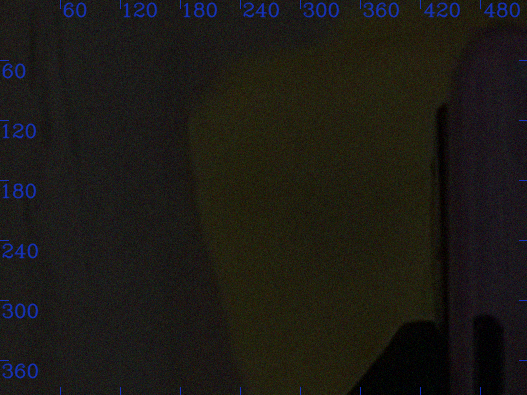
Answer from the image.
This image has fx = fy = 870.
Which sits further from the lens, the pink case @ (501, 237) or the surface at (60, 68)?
I think the surface at (60, 68).

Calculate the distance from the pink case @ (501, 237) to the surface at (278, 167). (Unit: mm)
The distance is about 178 millimeters.

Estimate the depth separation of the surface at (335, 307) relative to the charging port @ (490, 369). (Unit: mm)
Depth difference is 159 millimeters.

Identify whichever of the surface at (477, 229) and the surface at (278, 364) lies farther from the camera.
The surface at (278, 364) is farther.

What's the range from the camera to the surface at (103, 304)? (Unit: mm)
Maybe 278 millimeters.

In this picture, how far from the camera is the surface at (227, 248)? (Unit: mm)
Somewhere near 259 millimeters.

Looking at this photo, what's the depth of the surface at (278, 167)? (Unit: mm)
Estimated at 259 millimeters.

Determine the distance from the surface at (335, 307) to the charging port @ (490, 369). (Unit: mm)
I'd say 159 millimeters.

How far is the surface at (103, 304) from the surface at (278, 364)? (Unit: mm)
66 millimeters or so.

